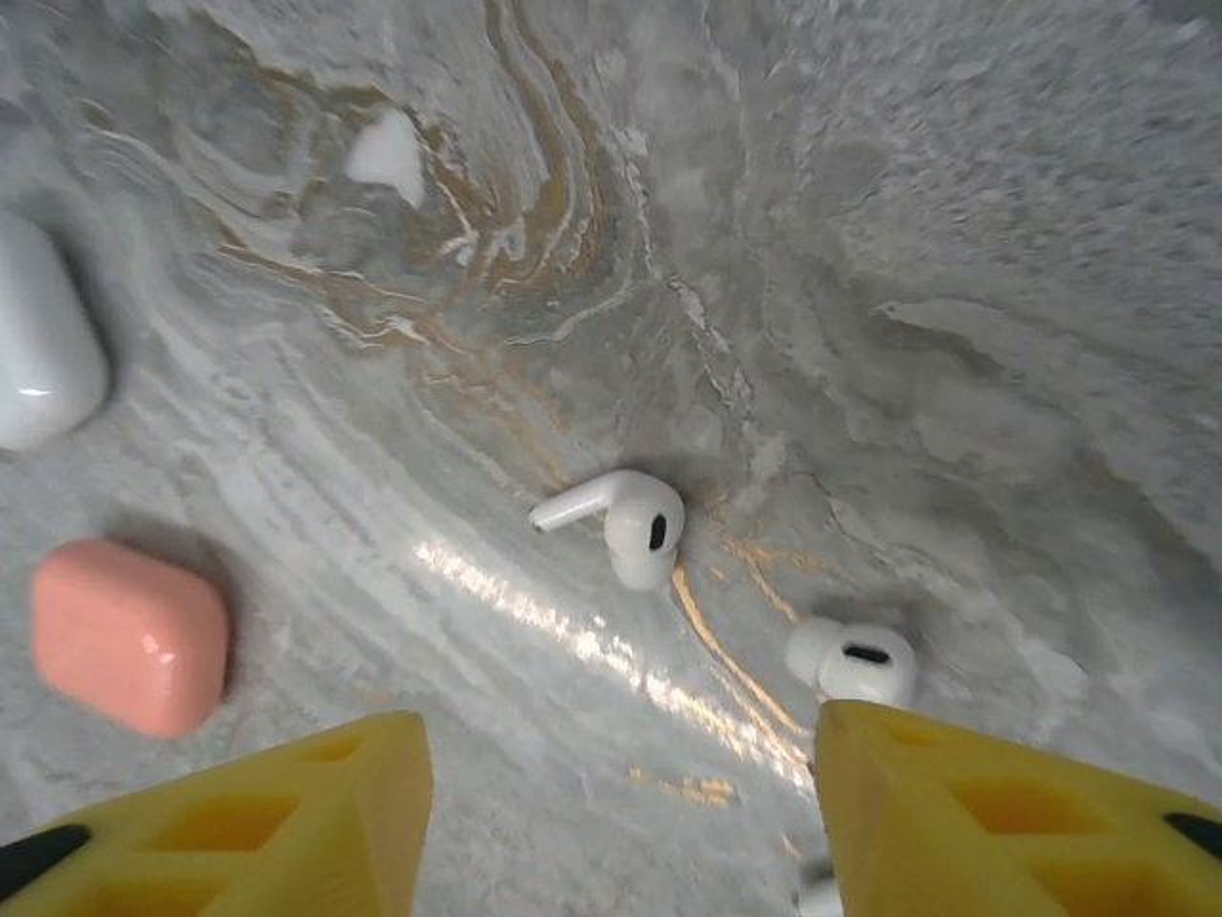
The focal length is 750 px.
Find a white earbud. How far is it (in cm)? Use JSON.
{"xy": [642, 526], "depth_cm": 13.8}
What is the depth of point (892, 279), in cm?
12.9
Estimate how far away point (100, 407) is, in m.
0.207
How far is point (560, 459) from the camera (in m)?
0.156
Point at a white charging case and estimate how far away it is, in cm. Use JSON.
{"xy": [52, 363], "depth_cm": 18.9}
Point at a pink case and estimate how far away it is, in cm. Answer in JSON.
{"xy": [128, 629], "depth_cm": 18.7}
